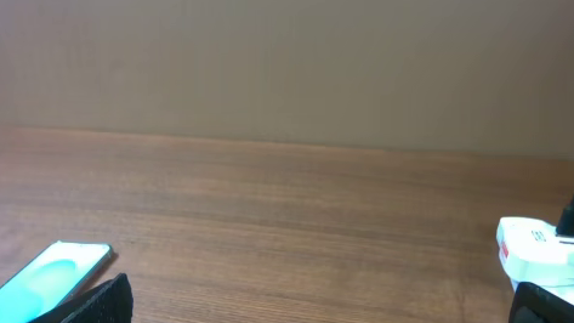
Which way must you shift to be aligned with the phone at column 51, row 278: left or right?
left
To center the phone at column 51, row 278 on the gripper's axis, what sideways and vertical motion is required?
left by 0.247 meters, down by 0.178 meters
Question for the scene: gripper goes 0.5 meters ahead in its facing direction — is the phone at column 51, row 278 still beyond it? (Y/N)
N
